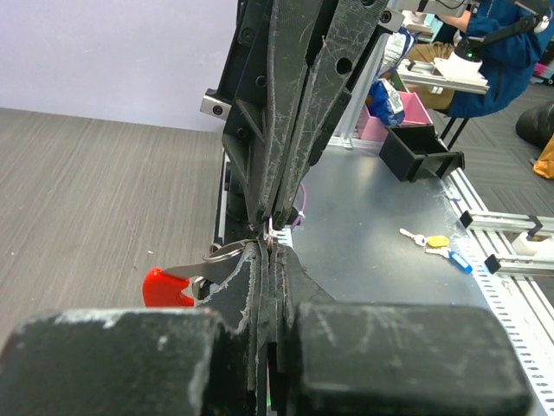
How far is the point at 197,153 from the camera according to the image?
72.5cm

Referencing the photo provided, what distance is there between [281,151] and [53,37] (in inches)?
29.66

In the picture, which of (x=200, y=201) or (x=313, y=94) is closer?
(x=313, y=94)

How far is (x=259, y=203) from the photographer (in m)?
0.135

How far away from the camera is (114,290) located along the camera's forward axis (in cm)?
47.9

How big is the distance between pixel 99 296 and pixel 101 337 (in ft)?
1.662

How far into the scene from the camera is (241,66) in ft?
0.604

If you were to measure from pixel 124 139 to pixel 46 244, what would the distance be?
0.949ft

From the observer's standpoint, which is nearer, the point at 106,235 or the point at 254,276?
the point at 254,276

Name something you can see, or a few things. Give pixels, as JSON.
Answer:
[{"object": "red fob", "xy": [165, 289]}]

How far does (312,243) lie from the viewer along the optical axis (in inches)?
23.72

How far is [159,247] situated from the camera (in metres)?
0.544

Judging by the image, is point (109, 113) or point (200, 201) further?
point (109, 113)

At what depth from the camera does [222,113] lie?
197mm

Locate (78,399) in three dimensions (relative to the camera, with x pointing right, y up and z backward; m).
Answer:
(-0.017, -0.016, -0.029)

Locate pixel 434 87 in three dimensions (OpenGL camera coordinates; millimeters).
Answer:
(566, 441, -1220)

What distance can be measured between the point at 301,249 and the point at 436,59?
108.6 cm

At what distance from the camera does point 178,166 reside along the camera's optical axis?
2.249 ft
